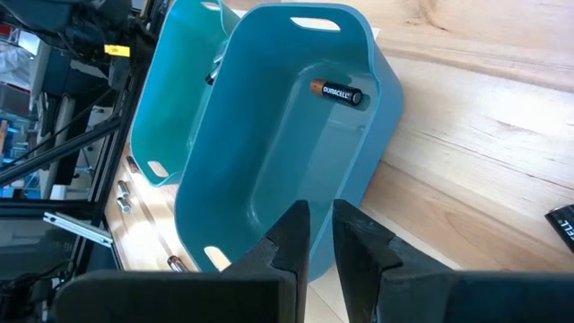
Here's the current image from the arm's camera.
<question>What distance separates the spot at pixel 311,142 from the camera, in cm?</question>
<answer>~26.6 centimeters</answer>
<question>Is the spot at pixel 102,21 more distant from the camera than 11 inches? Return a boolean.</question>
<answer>True</answer>
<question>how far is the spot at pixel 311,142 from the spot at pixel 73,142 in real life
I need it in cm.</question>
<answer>~58.2 centimeters</answer>
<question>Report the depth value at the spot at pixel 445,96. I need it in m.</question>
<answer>~0.194 meters</answer>
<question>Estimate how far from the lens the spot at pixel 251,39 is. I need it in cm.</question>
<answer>~24.7 centimeters</answer>
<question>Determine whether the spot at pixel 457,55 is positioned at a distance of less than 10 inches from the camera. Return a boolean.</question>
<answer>True</answer>
